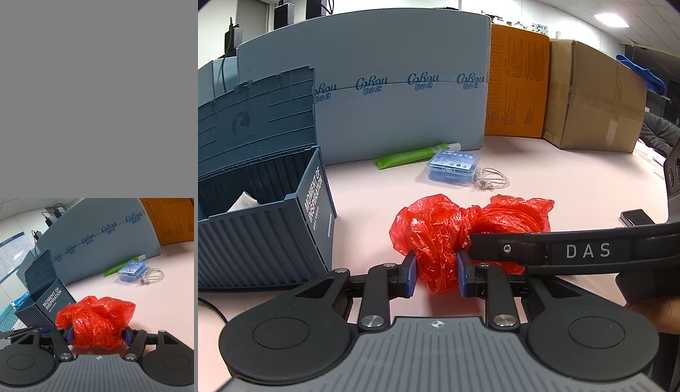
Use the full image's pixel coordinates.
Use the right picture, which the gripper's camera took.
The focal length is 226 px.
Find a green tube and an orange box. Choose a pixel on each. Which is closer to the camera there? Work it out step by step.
Green tube: pixel (414, 155), depth ≈ 38.7 cm
Orange box: pixel (518, 84), depth ≈ 46.9 cm
Depths: 38.7 < 46.9
Closer to the camera: green tube
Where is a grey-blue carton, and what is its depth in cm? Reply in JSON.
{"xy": [396, 81], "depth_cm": 33.2}
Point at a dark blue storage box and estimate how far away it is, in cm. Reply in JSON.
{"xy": [267, 224], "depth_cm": 12.7}
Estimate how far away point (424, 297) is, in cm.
17.3
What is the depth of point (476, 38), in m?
0.318
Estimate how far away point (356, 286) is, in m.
0.092
